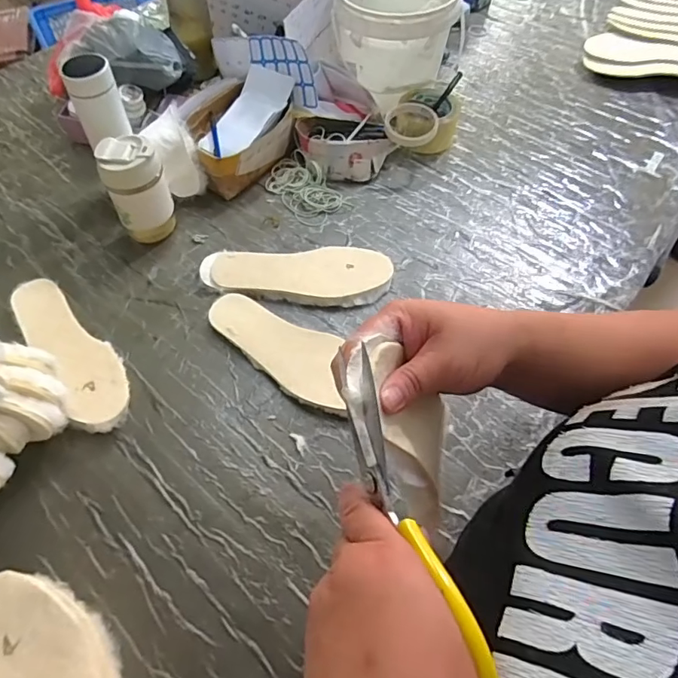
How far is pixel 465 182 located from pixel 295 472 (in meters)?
0.536

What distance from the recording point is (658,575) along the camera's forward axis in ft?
0.751

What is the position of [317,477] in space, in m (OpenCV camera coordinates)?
(-0.027, 0.149, 0.573)

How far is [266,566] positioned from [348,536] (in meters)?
0.297

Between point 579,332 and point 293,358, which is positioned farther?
point 293,358

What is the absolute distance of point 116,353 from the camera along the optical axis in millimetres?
627

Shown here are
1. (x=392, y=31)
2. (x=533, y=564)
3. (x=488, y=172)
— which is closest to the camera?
(x=533, y=564)

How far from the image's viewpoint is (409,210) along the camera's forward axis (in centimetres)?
78.3

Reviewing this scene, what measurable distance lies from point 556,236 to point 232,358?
505mm

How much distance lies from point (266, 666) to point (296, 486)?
157 mm

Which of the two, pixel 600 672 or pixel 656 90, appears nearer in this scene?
pixel 600 672

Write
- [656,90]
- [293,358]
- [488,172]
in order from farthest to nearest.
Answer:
[656,90], [488,172], [293,358]

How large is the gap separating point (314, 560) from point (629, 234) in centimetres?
62.8

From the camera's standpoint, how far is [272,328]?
2.096 ft

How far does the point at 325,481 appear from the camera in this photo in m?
0.571

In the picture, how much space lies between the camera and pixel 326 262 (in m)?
0.694

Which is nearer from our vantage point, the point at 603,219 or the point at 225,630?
the point at 225,630

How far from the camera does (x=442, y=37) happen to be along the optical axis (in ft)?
2.571

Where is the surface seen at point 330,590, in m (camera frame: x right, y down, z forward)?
(-0.006, 0.114, 0.248)

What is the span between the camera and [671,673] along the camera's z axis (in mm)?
205

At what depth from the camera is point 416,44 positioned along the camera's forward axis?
761 mm

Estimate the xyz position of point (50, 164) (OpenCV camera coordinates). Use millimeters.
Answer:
(-508, -307, 795)

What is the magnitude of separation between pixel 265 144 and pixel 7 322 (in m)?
0.459
